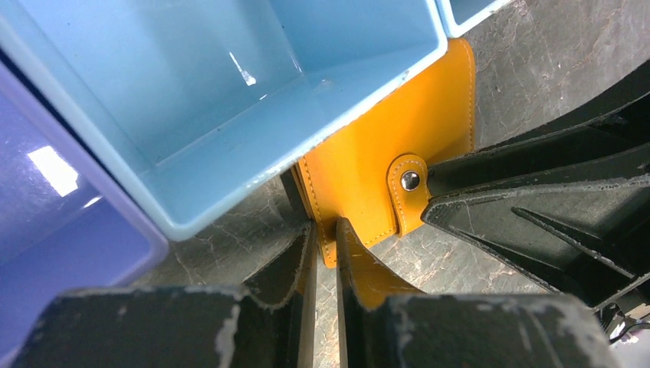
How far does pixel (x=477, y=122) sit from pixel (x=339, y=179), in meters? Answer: 0.110 m
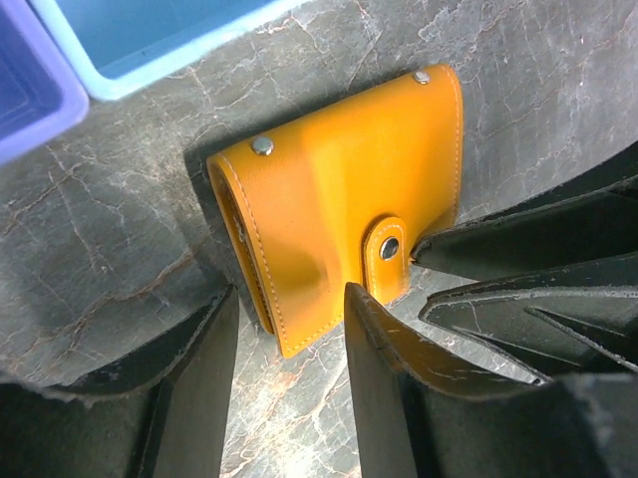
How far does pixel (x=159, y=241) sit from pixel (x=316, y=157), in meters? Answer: 0.055 m
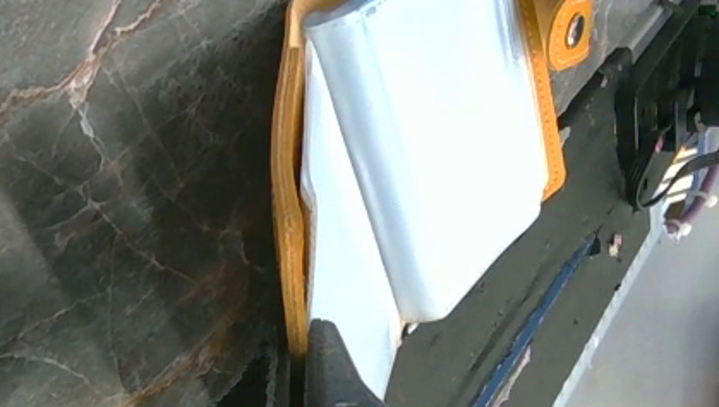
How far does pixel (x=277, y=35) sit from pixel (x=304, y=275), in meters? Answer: 0.055 m
